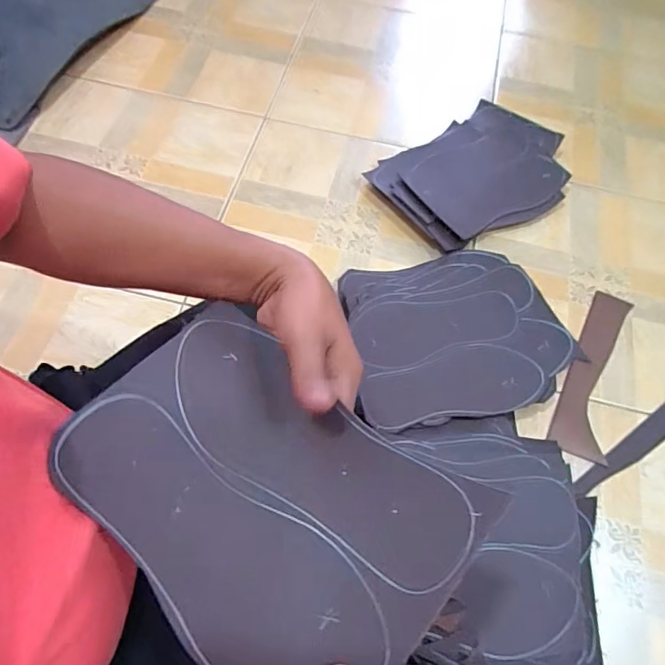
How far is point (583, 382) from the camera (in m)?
0.69
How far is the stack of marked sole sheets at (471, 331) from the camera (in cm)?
68.5
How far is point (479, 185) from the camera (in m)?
0.81
